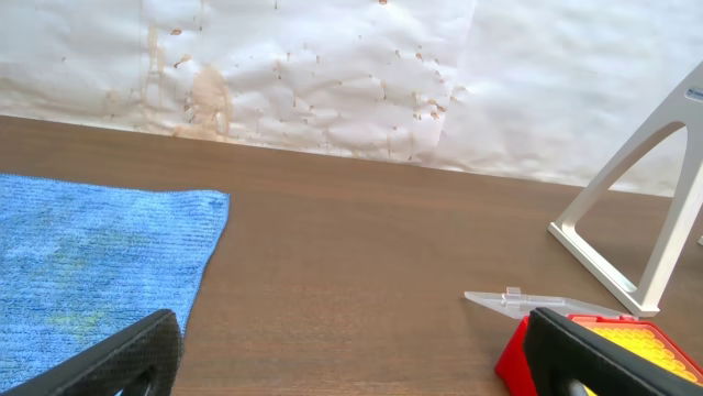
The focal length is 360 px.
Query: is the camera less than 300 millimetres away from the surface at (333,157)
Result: no
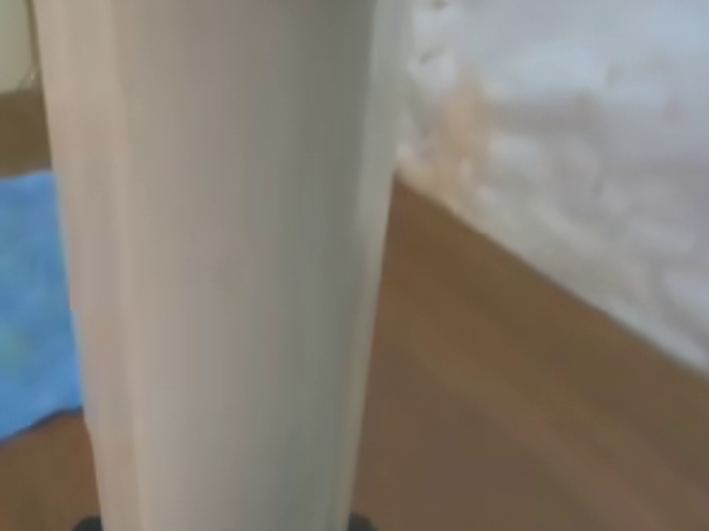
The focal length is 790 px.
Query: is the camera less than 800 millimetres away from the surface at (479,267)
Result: yes
